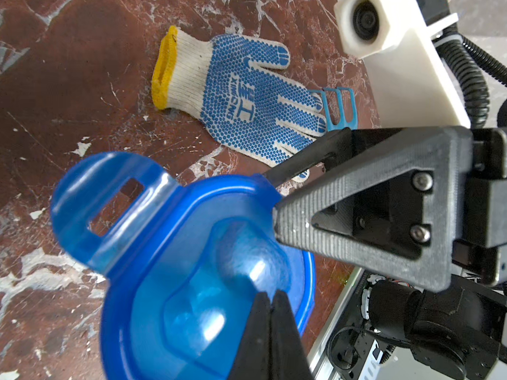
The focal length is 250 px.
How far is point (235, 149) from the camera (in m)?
0.264
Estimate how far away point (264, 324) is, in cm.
7.6
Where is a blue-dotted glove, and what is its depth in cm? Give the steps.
Location: (258, 112)
Edge pixels: (159, 52), (326, 127)
Size in pixels = √((326 − 159)² + (127 − 52)²) = 183 px
Real size ≈ 21.8 cm
Depth = focal length × real size / size in pixels = 250 × 21.8 / 183 = 29.8 cm
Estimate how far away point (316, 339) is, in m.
0.311
